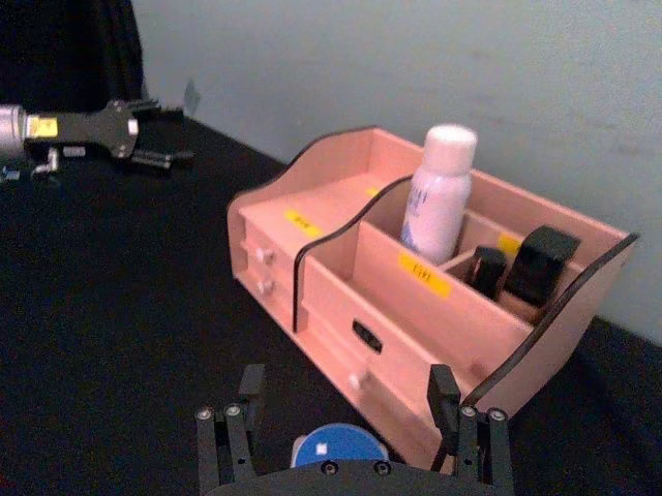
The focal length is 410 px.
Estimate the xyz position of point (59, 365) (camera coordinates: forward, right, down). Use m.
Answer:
(0.329, -0.220, 0.096)

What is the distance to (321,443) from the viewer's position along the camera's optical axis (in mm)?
231

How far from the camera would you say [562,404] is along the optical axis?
0.327m

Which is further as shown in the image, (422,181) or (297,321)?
(297,321)

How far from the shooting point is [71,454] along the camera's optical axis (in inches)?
10.72

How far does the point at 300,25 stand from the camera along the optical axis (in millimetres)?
572

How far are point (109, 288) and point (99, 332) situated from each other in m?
0.061

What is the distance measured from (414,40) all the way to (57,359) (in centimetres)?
47.6

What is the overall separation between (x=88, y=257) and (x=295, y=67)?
39.1cm

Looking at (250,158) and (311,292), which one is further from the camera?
(250,158)

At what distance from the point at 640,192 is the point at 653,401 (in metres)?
0.179

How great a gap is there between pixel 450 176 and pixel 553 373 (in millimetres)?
196

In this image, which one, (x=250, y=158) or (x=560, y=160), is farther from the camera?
(x=250, y=158)

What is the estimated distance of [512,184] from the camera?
44.0 centimetres

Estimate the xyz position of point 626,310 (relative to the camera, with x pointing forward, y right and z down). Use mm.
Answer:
(406, 299, 63)

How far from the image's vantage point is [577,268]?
272mm

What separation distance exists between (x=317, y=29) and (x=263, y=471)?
532mm

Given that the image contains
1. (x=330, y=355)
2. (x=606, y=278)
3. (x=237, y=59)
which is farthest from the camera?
(x=237, y=59)

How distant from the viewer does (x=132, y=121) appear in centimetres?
42.1

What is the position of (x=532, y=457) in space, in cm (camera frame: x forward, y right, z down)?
(28.9, 14.6, 15.0)

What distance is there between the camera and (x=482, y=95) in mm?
427

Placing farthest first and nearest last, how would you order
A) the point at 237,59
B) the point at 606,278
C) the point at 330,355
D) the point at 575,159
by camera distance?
the point at 237,59, the point at 575,159, the point at 330,355, the point at 606,278

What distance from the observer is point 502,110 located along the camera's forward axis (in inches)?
16.49
